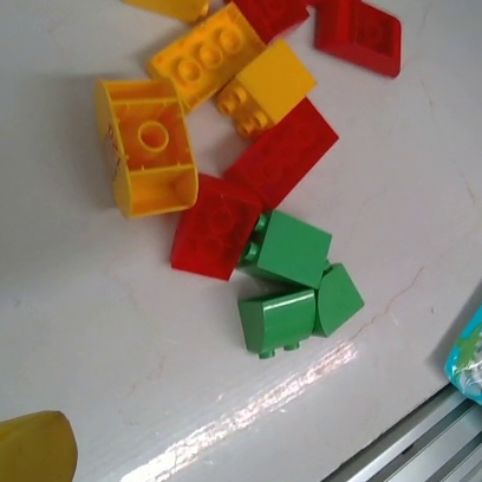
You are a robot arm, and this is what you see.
The small green plastic brick seen at 277,321 sits on which side of the fingers, left or right?
Left.
Left/right offset of the red lego seen at 279,158 with respect to the end effector? Report lengths in millimeters.
Left by 13 millimetres.
how far ahead of the gripper tips is the small green plastic brick seen at 277,321 along its axis
Report lengths in millimeters.
About 134 millimetres.
Is the gripper going to be short of the red lego seen at 279,158 even after moving 100 millimetres in the direction it points?
Yes.
Up or down in the image to point at the red lego seen at 279,158?
Up.
